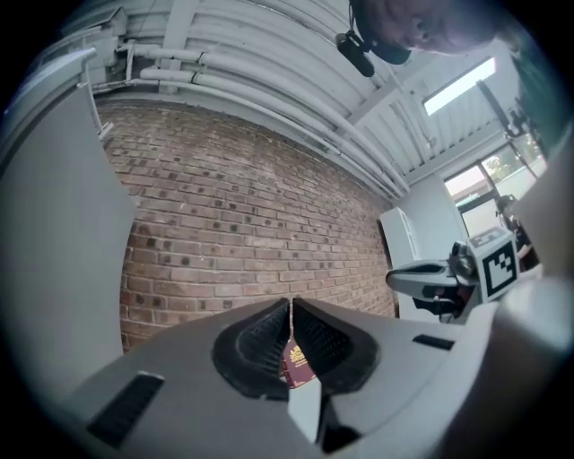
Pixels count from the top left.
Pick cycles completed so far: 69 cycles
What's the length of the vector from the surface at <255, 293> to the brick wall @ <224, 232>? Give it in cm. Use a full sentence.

The actual distance between the surface at <255, 293> and the brick wall @ <224, 232> is close to 32.2 cm.

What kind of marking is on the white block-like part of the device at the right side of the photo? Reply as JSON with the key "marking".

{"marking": "black and white square fiducial marker"}

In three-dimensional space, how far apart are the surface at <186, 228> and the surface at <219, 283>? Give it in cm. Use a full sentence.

A string stretched from the surface at <186, 228> to the surface at <219, 283> would measure 28.7 cm.

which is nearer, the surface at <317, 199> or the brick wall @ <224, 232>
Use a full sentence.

Between the brick wall @ <224, 232> and the surface at <317, 199>, the nearer to the camera turns out to be the brick wall @ <224, 232>.

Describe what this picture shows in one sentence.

A fisheye view from a gripper with black fingers shows a brick wall, white pipes along a corrugated ceiling, a person leaning in at the top right, and another robotic device on the right.

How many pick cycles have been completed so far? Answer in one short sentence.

69 cycles have been completed so far.

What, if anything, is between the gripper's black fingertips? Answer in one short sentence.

A dark red item with small yellowish markings appears between the fingertips.

